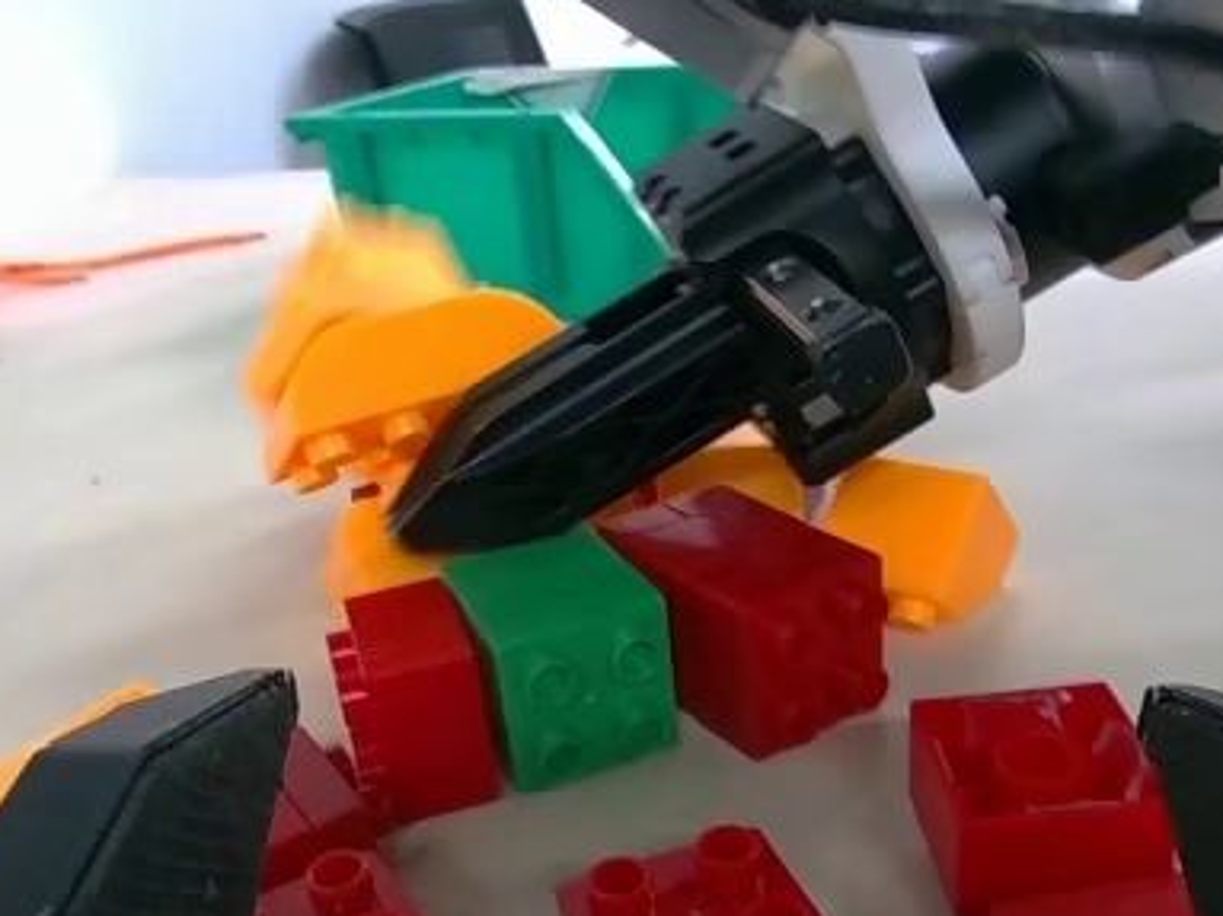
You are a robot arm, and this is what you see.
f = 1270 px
The camera's distance to the green block comes out to eight inches.
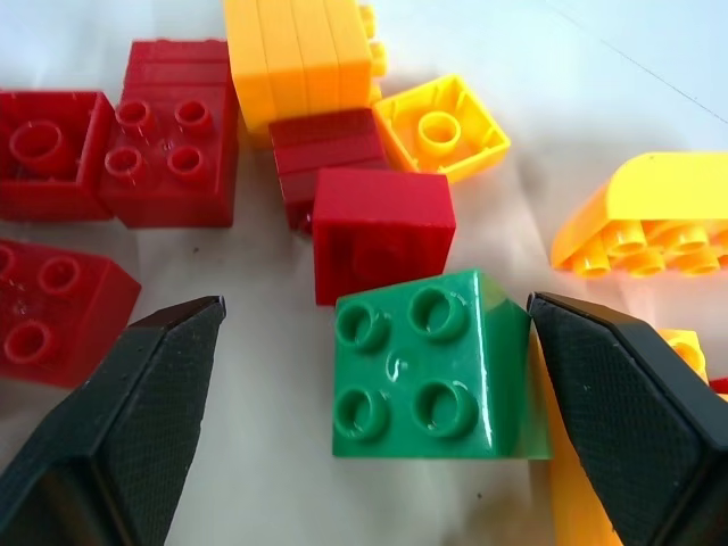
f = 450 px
The camera's distance to the green block comes out to three inches.
